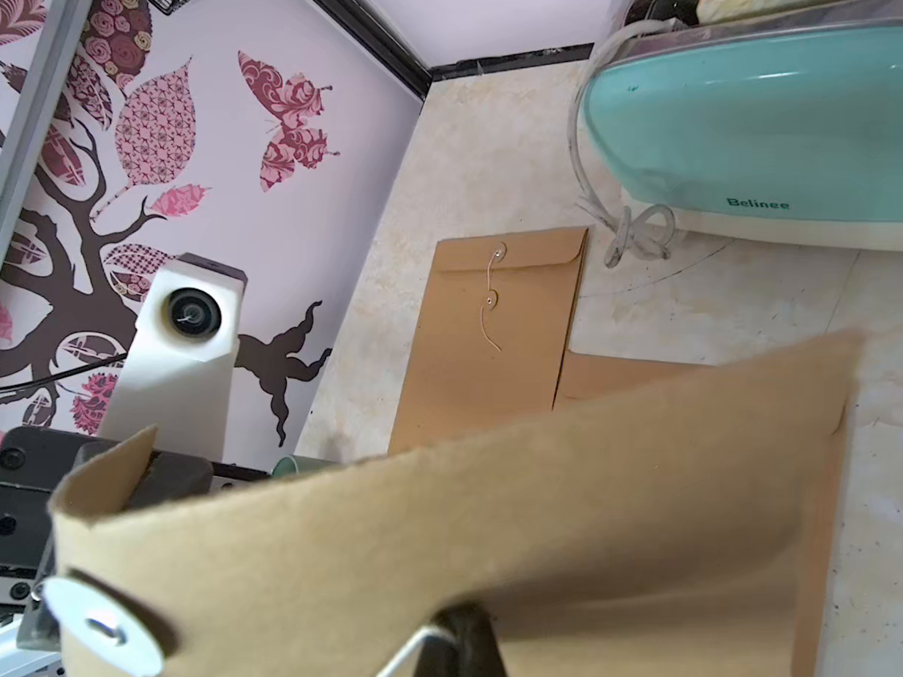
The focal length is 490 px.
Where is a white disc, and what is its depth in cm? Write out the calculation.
Position in the image: (83, 609)
Edges: (46, 579), (160, 672)
Size in pixels = √((160 − 46)² + (672 − 579)²) = 147 px
Actual size ≈ 2.7 cm
Distance from the camera = focal length × actual size ÷ size in pixels = 490 × 2.7 ÷ 147 = 9.0 cm
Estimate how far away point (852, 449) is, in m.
0.348
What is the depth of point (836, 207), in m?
0.343
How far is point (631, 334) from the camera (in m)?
0.481
